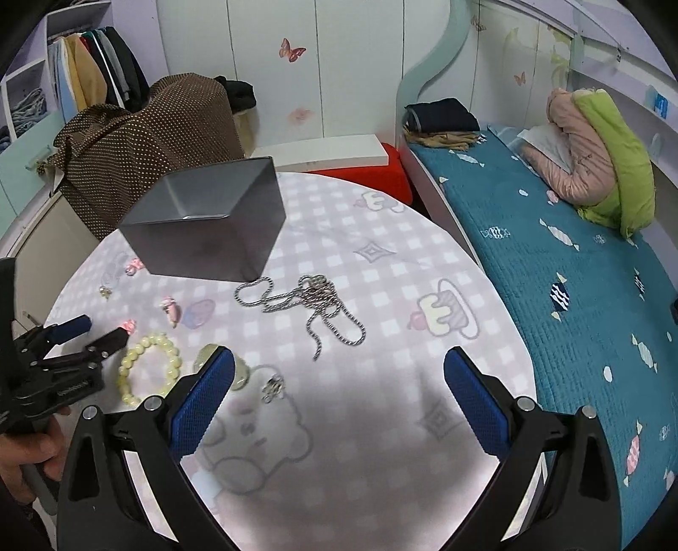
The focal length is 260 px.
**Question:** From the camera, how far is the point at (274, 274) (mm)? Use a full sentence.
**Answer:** From the viewpoint of this photo, the point at (274, 274) is 215mm away.

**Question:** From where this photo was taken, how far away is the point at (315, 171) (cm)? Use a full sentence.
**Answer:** From where the picture was taken, the point at (315, 171) is about 104.1cm away.

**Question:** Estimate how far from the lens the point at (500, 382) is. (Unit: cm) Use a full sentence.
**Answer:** The z-distance from the camera to the point at (500, 382) is 7.6cm.

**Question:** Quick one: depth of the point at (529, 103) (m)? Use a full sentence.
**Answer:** The range from the camera to the point at (529, 103) is 0.954m.

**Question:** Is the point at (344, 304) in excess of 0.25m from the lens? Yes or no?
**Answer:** no

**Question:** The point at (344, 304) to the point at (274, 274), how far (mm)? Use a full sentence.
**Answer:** In the real scene, the point at (344, 304) and the point at (274, 274) are separated by 66mm, point to point.

